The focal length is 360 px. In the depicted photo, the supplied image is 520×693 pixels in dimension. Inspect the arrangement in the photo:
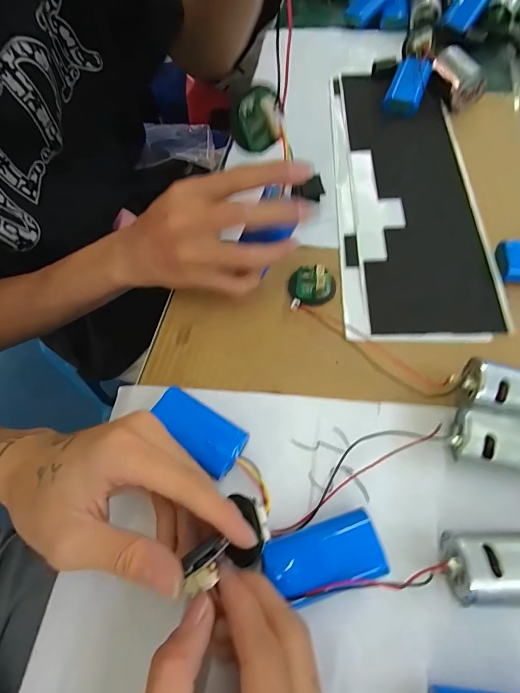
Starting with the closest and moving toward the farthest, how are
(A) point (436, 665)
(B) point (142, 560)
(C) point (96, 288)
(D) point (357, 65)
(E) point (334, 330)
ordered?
(B) point (142, 560)
(A) point (436, 665)
(E) point (334, 330)
(C) point (96, 288)
(D) point (357, 65)

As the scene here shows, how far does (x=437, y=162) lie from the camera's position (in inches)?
14.16

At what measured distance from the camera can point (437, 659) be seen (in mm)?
193

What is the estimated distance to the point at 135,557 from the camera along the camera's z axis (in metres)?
0.171

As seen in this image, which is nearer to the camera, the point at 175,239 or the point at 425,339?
the point at 175,239

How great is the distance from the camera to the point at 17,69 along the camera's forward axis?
317 mm

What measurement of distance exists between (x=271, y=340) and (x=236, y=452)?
9.1 cm

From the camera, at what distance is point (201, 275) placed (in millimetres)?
267

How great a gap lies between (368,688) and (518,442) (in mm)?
152

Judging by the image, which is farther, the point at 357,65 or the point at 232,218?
the point at 357,65

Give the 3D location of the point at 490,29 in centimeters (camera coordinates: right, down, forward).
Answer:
(27.6, -37.9, 43.1)

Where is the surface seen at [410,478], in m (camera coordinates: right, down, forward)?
(0.098, 0.086, 0.235)

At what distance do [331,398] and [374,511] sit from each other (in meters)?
0.076

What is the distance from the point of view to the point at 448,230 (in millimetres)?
390

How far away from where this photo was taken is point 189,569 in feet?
0.588

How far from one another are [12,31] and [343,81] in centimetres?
33.5

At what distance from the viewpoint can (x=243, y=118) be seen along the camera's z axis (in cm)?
21.6

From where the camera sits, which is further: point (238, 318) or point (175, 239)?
point (238, 318)

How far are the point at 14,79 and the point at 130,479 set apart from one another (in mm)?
365

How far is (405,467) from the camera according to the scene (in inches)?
9.32

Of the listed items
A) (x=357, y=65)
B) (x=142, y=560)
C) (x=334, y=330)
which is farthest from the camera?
(x=357, y=65)

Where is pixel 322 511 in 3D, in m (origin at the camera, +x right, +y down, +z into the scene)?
(0.039, 0.103, 0.225)

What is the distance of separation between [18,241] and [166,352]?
190mm
